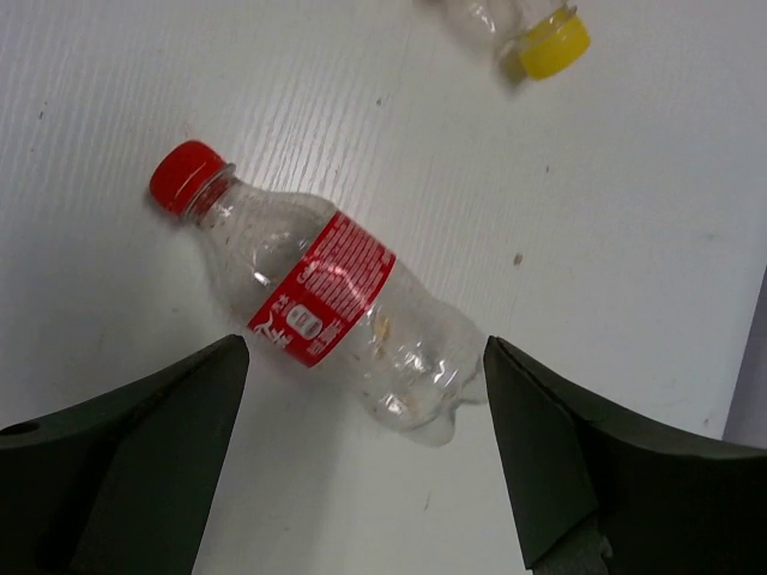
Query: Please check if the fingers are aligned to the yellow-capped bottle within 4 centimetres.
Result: No.
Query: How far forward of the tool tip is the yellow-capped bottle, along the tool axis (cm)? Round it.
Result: Around 16 centimetres to go.
